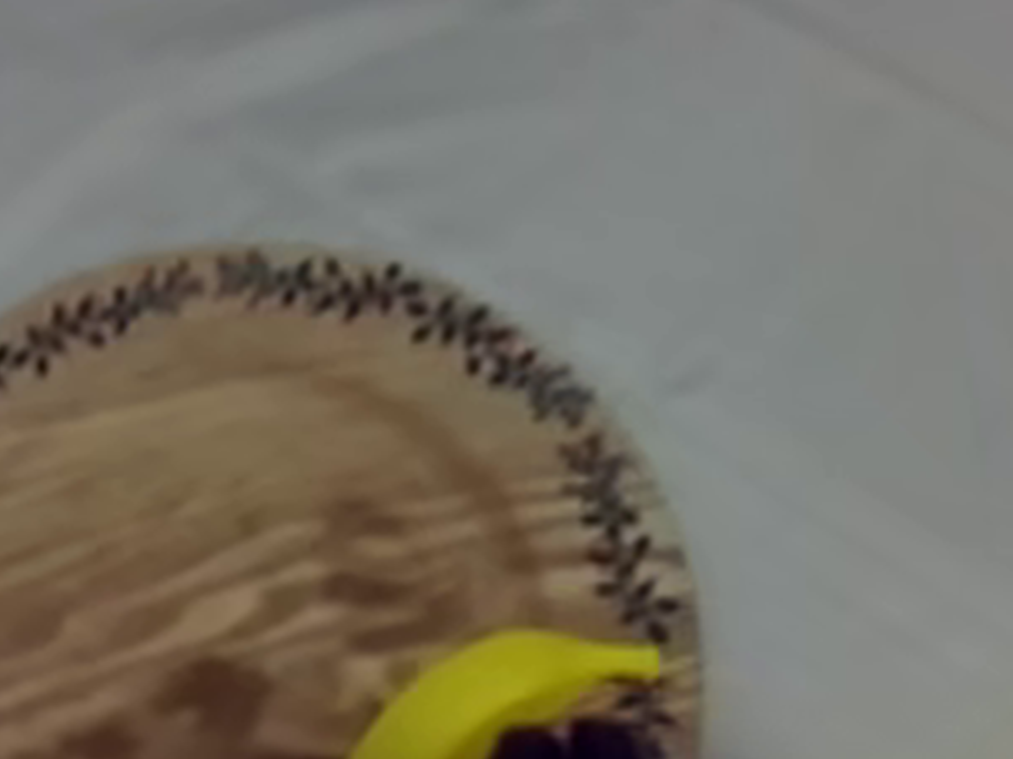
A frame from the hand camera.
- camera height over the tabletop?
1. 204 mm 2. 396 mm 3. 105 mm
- 2
